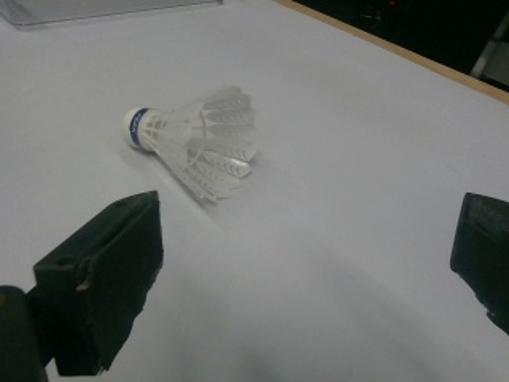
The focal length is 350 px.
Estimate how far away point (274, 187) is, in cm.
21.6
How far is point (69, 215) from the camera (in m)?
0.177
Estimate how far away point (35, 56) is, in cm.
28.4
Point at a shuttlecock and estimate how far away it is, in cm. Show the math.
Location: (198, 139)
Edges: (185, 106), (207, 199)
Apparent span = √((207 - 185)² + (199 - 106)²) = 96 px
Actual span ≈ 5.1 cm
Distance from the camera = focal length · actual span / apparent span = 350 · 5.1 / 96 = 18.6 cm
